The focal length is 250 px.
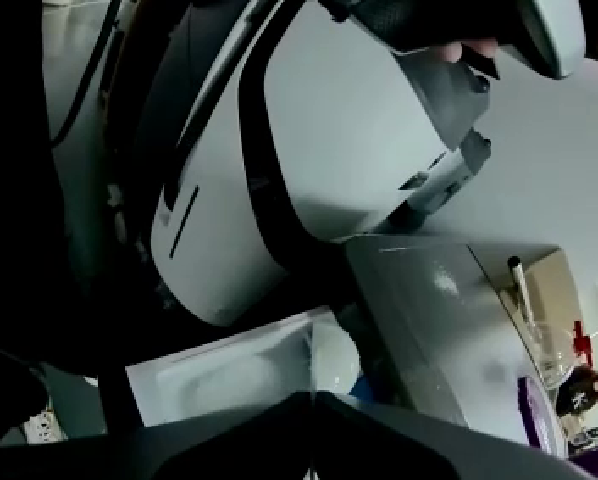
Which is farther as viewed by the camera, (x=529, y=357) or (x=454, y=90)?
(x=529, y=357)

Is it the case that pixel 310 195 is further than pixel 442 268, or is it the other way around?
pixel 310 195

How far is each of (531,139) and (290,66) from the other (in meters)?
1.373

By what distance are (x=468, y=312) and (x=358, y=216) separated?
0.264 m

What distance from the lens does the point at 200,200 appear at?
50.7 cm

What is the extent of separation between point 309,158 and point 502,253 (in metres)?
1.315

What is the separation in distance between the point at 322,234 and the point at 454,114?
0.311 metres

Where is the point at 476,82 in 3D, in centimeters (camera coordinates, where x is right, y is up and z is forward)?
(30.5, 28.8, 36.1)

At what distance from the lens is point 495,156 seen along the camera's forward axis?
113.7 cm

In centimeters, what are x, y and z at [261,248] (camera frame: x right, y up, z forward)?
(-7.1, -1.5, 48.6)

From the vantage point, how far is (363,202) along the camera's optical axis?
0.460m

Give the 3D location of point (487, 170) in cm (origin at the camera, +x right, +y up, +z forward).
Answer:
(100.7, 40.1, 117.9)

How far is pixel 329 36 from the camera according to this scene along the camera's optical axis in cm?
31.6

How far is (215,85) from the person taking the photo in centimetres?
44.2

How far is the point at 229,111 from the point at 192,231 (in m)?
0.260

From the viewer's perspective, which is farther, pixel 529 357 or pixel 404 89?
pixel 529 357

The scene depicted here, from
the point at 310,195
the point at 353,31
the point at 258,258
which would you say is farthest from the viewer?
the point at 258,258

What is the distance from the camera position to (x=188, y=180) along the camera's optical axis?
0.513m

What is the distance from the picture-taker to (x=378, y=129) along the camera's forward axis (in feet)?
1.178

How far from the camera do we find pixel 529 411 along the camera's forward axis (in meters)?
0.229

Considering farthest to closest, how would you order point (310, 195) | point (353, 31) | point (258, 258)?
point (258, 258) → point (310, 195) → point (353, 31)

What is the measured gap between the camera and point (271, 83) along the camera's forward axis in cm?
38.1

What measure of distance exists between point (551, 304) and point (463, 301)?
115.2 centimetres
